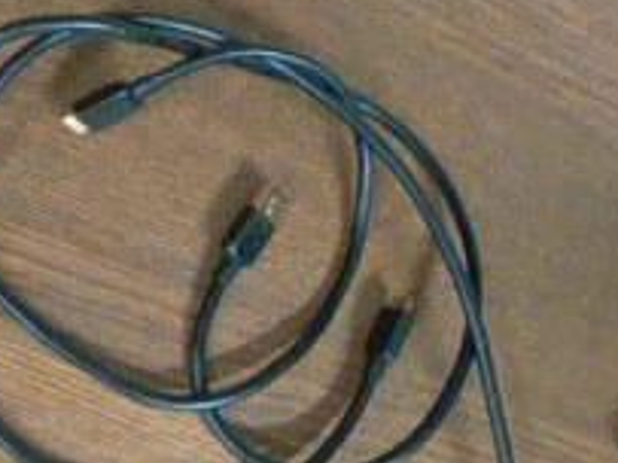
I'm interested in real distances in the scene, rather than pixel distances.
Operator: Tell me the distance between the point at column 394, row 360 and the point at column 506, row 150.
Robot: 10.5 centimetres.
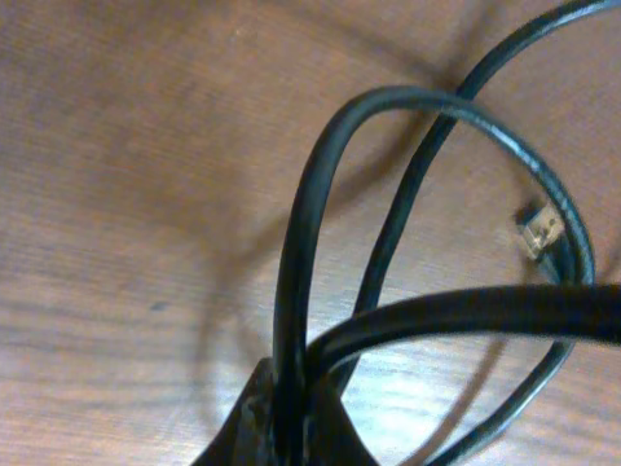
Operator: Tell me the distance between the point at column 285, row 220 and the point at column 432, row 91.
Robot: 5.7 centimetres.
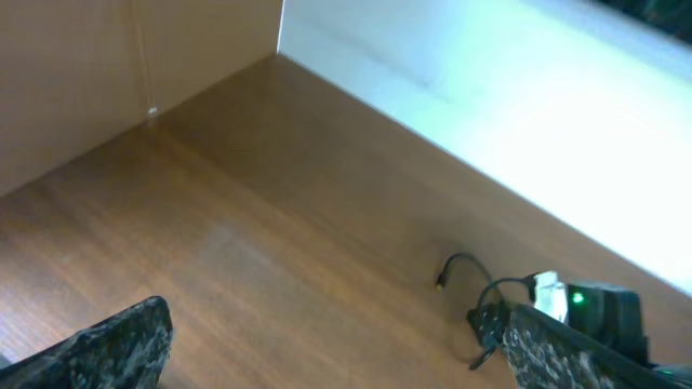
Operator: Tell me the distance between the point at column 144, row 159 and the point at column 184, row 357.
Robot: 34.9 centimetres.
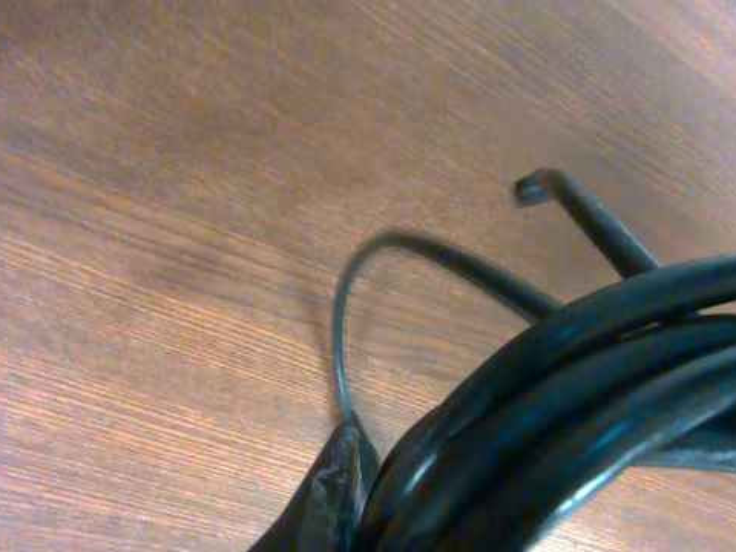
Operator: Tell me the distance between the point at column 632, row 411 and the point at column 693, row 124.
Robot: 36.5 centimetres.
